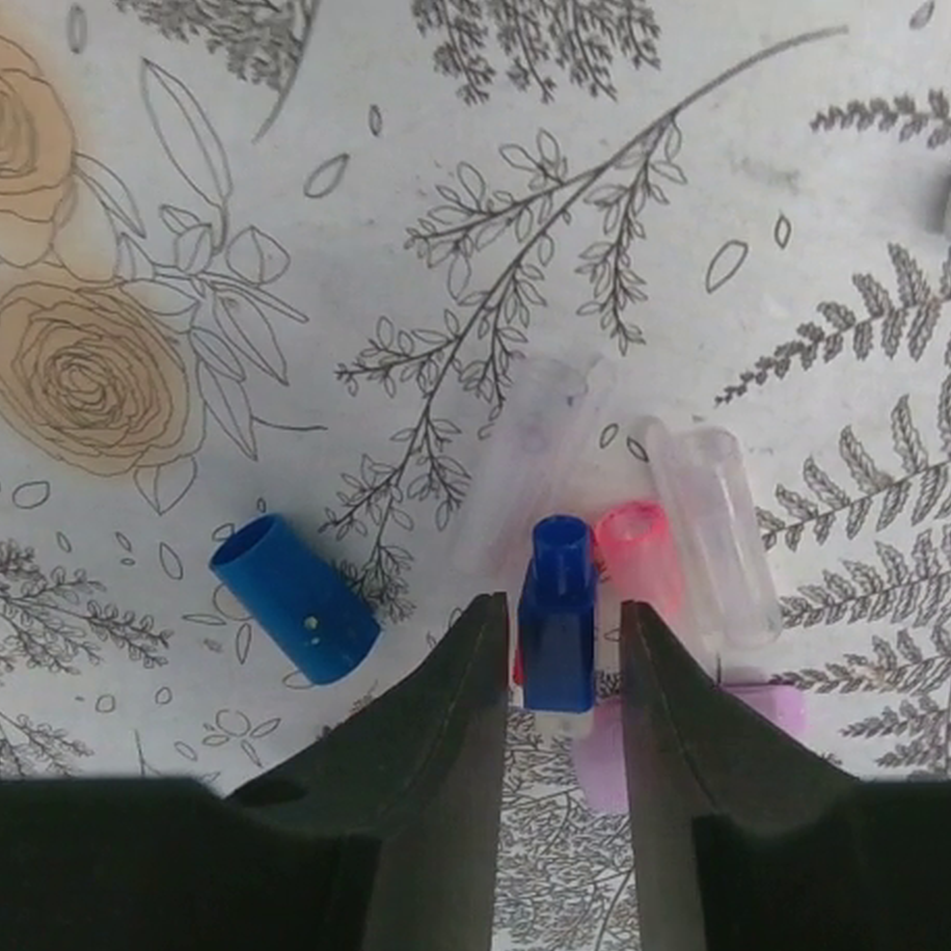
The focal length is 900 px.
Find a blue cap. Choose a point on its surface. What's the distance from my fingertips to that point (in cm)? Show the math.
Where the fingertips would meet: pixel (568, 614), depth ≈ 14.9 cm
Blue cap: pixel (557, 586), depth ≈ 14.3 cm
Forward = object depth − fingertip depth = 14.3 − 14.9 = -0.6 cm
Right of the fingertips ≈ -0.2 cm
Down from the fingertips ≈ -0.5 cm
Straight-line distance = √(forward² + right² + down²) = √((-0.6)² + (-0.2)² + (-0.5)²) = 0.8 cm
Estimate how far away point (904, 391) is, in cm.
13.9
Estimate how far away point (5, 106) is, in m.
0.127
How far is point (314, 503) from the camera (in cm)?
16.2
